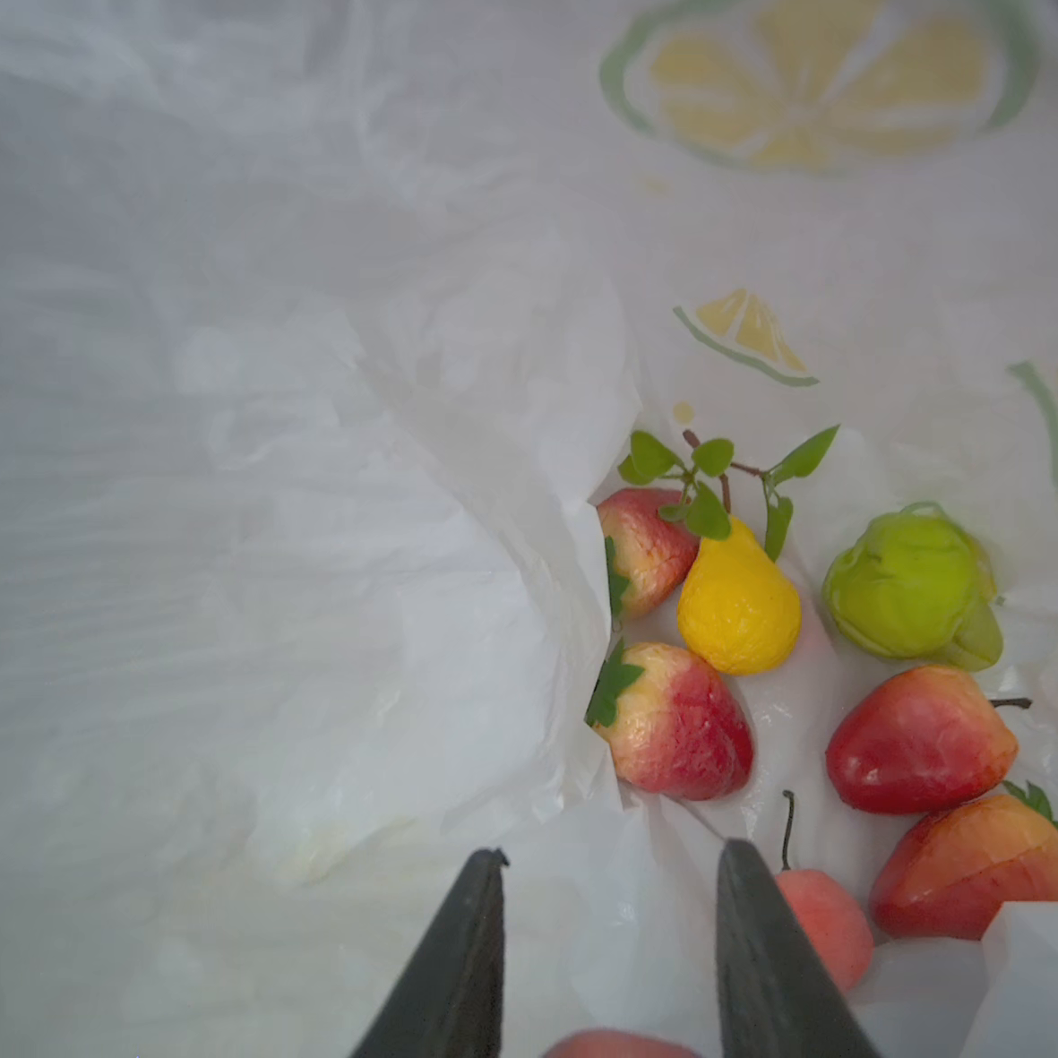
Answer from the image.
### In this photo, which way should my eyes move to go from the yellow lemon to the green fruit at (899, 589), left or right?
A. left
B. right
B

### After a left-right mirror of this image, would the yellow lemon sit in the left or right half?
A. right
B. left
B

